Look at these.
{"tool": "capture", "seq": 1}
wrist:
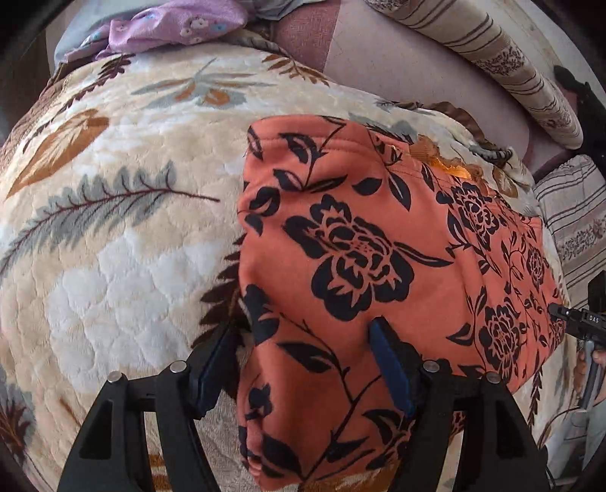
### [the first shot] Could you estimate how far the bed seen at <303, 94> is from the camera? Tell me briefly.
It's roughly 23.6 centimeters from the lens.

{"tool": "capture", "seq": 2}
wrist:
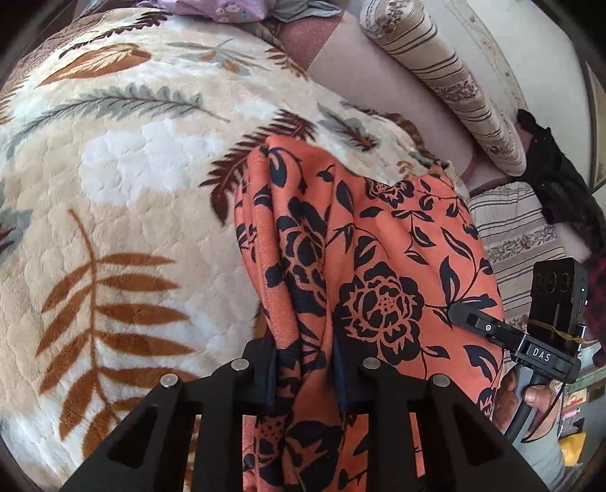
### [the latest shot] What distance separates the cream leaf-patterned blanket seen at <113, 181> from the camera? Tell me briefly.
It's roughly 11.4 centimeters from the lens.

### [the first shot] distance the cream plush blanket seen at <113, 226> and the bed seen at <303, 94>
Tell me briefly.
25.4 centimeters or so.

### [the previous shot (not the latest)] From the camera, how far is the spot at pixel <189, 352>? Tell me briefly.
Around 10.2 centimeters.

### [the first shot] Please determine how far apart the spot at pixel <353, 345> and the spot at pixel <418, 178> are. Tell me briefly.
I'd say 15.1 centimeters.

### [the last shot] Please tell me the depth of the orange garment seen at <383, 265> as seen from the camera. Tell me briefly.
Its depth is about 15.0 centimeters.

